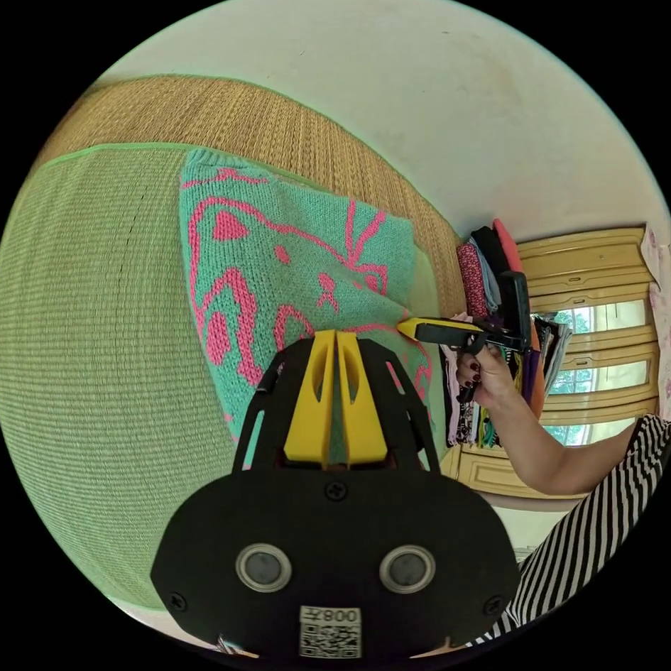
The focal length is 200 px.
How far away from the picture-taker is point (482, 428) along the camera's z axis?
1.689 ft

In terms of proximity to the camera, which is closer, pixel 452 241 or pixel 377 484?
pixel 377 484

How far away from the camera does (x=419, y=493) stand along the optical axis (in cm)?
4.3

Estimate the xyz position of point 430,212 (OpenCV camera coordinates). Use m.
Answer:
(0.399, -0.519, 0.693)

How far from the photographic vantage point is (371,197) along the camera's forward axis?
41.7cm

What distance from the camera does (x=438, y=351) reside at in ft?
1.887

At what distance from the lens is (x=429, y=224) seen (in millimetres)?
656

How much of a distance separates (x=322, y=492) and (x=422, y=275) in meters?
0.611

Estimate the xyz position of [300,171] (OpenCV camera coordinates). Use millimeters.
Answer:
(-63, -294, 285)

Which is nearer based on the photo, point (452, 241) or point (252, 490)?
point (252, 490)

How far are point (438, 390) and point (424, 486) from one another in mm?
611

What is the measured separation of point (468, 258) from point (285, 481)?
1.107 meters

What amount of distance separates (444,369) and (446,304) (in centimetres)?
24.2

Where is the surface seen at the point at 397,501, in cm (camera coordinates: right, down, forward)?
(1.7, 4.6, 4.2)

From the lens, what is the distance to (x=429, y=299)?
562 millimetres

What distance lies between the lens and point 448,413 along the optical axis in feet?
1.976

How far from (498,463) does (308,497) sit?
192.6cm

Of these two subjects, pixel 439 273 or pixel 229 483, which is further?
pixel 439 273

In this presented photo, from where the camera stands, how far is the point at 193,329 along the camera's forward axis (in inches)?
6.25

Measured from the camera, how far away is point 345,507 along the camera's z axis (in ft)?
0.137

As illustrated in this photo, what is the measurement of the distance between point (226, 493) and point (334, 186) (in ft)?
1.499
